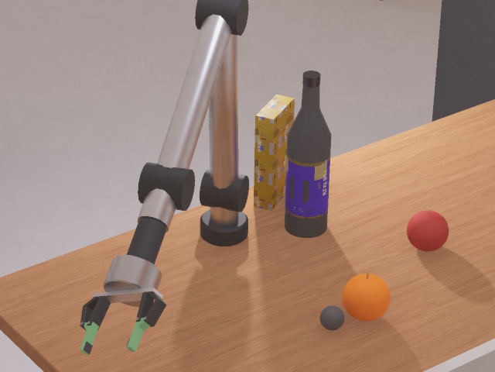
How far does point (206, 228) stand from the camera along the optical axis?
9.173ft

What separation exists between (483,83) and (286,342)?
1682mm

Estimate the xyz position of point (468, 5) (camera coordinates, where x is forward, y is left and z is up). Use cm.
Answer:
(403.3, -55.4, 45.3)

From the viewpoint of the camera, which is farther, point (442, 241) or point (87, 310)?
point (442, 241)

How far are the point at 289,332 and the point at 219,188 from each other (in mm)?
314

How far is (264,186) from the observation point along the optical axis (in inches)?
113.82

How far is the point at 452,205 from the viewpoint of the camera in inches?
115.60

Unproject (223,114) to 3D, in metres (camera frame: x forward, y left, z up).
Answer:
(2.678, 0.039, 0.119)

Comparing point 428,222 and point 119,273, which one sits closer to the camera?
point 119,273

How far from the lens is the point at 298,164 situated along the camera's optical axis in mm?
2763

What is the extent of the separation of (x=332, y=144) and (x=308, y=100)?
194.5 centimetres

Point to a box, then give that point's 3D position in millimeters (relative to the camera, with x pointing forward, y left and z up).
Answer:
(271, 151), at (2849, -43, 61)

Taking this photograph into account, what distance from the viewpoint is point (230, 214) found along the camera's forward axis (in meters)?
2.790

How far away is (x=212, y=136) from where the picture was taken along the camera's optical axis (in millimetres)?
2712

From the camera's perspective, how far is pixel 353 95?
4.934 metres

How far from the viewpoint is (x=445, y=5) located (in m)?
4.105

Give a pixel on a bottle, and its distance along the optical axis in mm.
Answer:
[308,165], 2759 mm

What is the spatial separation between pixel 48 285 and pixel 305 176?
1.563ft

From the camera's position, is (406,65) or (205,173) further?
(406,65)
